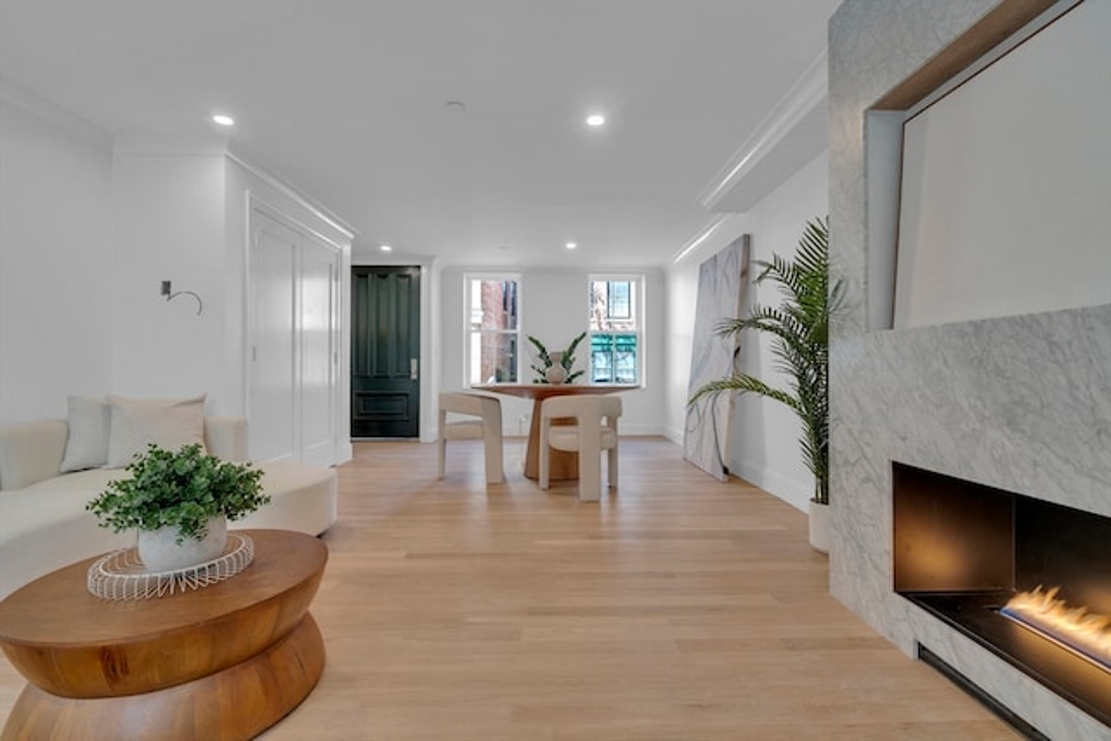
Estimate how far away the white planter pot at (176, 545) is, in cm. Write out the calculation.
Edge pixels: (137, 554), (227, 538)
Physical span ~ 25.1 cm
Span in the image = sqrt((227 - 137)**2 + (554 - 538)**2) = 91 px
Focal length ~ 510 px
Distance from the camera = focal length * physical span / span in the image = 510 * 25.1 / 91 = 140.7 cm
